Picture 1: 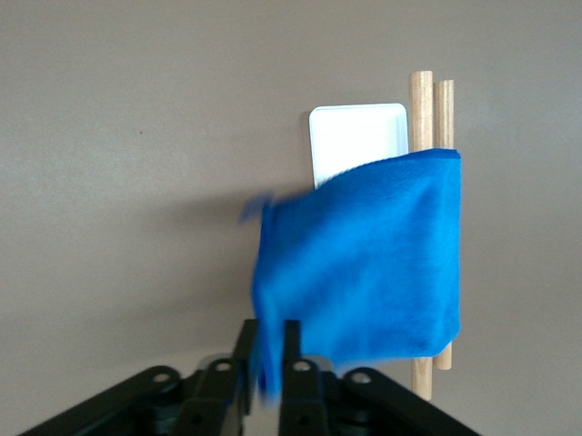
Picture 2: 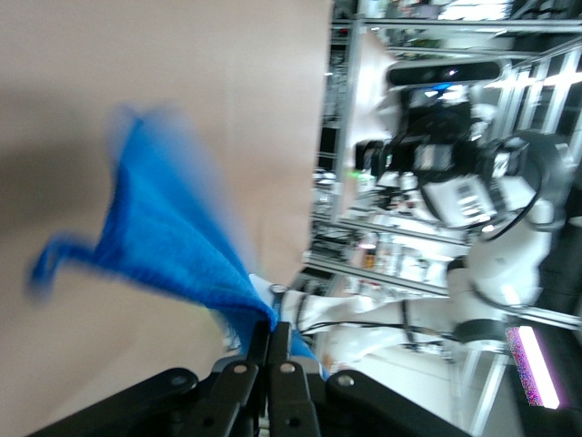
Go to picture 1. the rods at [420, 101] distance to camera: 23 cm
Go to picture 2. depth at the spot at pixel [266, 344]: 14 cm
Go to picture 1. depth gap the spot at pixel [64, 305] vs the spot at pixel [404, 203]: 14 cm
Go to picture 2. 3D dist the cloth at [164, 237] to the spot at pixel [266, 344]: 9 cm
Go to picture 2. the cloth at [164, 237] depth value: 19 cm
